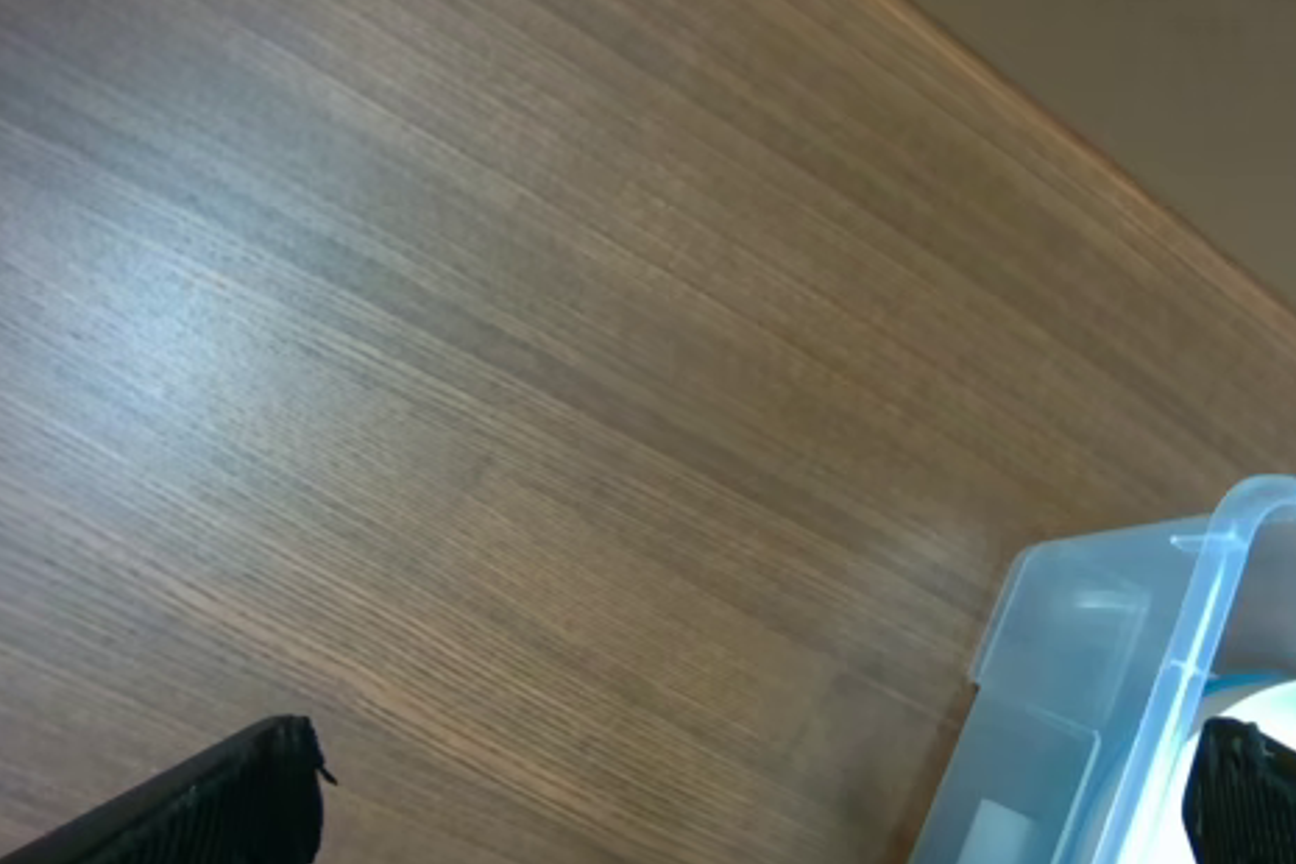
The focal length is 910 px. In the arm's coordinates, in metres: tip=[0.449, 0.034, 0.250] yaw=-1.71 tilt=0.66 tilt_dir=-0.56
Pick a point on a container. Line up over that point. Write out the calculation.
Container: pixel (1269, 592)
Going straight down, the gripper lands at: (544, 621)
Offset right in the picture ≈ 0.258 m
Offset up in the picture ≈ 0.014 m
Picture right, in the arm's axes = (cos(yaw), sin(yaw)) = (cos(-1.71), sin(-1.71)) = (-0.139, -0.990)
Picture up, in the arm's axes = (-sin(yaw), cos(yaw)) = (0.990, -0.139)
Move = offset right * picture right + offset up * picture up = 0.258 * (-0.139, -0.990) + 0.014 * (0.990, -0.139) = (-0.022, -0.257) m
Goal = tip + move = (0.449, 0.034) + (-0.022, -0.257) = (0.427, -0.223) m
Length of the move = sqrt((-0.022)^2 + (-0.257)^2) = 0.258 m
Lined up before moving (within 0.02 m)? 0.258 >= 0.02, so no
